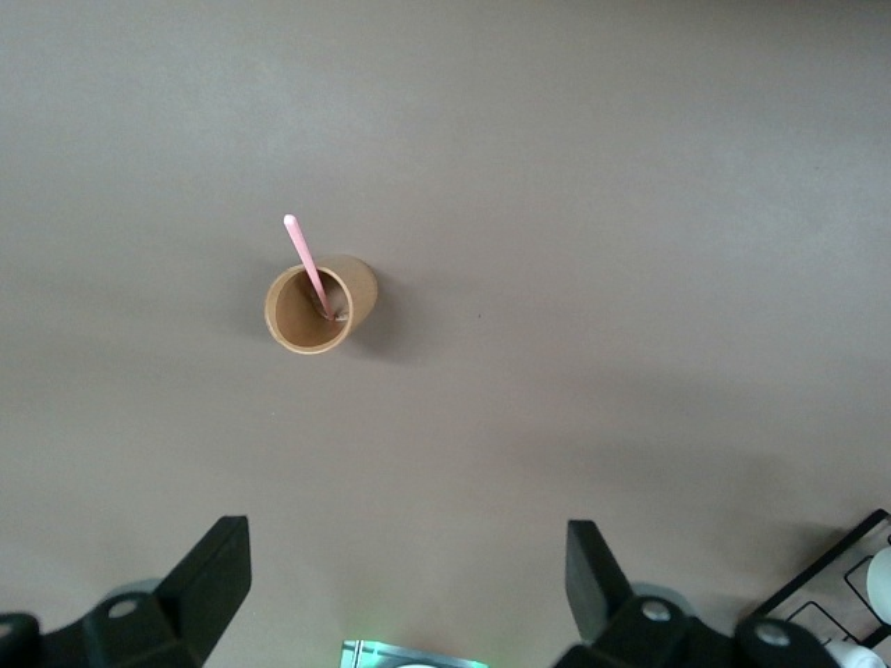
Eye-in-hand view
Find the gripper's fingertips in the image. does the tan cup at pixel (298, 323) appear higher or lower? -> higher
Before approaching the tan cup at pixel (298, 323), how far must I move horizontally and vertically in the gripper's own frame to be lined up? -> left by 12.7 cm and up by 3.1 cm
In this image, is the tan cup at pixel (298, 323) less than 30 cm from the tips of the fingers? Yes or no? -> no
